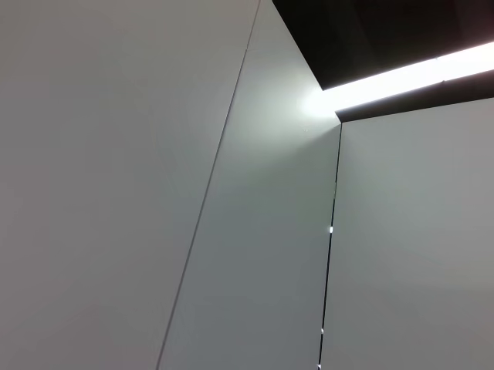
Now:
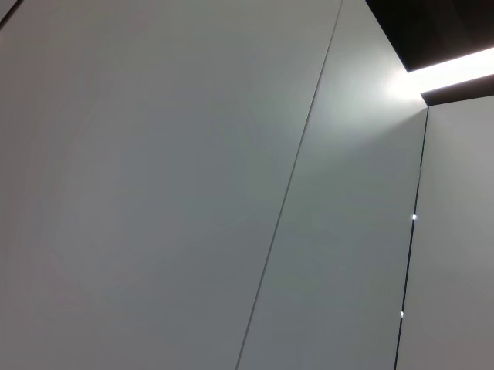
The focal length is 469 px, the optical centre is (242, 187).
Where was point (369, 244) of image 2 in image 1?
[288, 261]
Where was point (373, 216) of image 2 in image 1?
[292, 232]
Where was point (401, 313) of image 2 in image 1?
[321, 329]
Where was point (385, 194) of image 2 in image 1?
[303, 209]
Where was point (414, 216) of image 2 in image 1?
[331, 229]
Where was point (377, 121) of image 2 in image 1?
[294, 136]
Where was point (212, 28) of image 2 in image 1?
[115, 29]
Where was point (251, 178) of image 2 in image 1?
[162, 195]
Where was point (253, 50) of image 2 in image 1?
[163, 56]
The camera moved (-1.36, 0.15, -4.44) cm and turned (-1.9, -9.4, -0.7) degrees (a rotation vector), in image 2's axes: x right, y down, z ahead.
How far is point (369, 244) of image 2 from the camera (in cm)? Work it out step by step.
Match in image 1: (288, 261)
Lens distortion: small
With the camera's turn undone = (288, 261) rotated by (1.9, 9.4, 0.7) degrees = (366, 248)
Parallax in y = 248 - 244 = 4 px, too small to triangulate
Depth by eye ≈ 84.0 cm
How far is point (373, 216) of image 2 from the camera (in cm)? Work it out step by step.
Match in image 1: (292, 232)
Lens distortion: small
With the camera's turn undone = (292, 232) rotated by (1.9, 9.4, 0.7) degrees = (371, 219)
Parallax in y = 219 - 216 = 3 px, too small to triangulate
Depth by eye ≈ 86.5 cm
